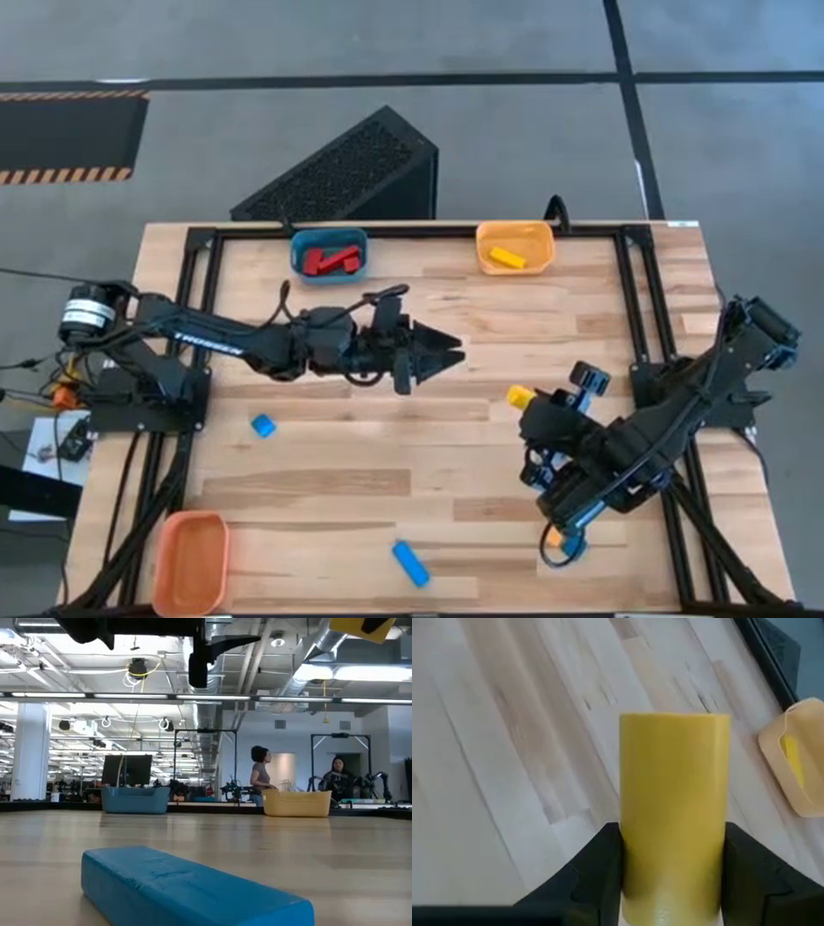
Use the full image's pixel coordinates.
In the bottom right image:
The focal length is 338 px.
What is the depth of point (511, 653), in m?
0.345
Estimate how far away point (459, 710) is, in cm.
30.5
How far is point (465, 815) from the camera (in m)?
0.283
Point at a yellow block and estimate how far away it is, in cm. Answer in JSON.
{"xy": [672, 817], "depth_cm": 8.4}
